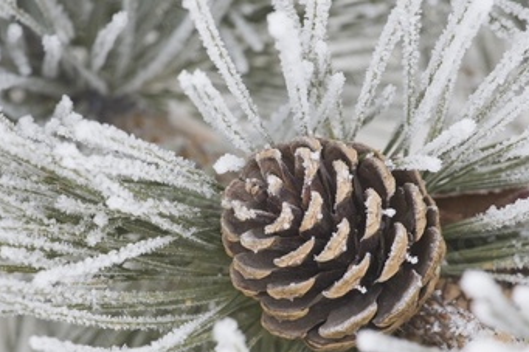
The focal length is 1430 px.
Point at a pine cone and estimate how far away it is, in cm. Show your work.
Pixel: (331, 241)
Edge pixels: (225, 189), (432, 289)
Apparent size = √((432 − 225)² + (289 − 189)²) = 230 px
True size ≈ 5.8 cm
Distance = focal length × true size / apparent size = 1430 × 5.8 / 230 = 36.1 cm
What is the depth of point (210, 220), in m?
0.381
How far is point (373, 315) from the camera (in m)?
0.358
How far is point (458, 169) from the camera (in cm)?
38.2
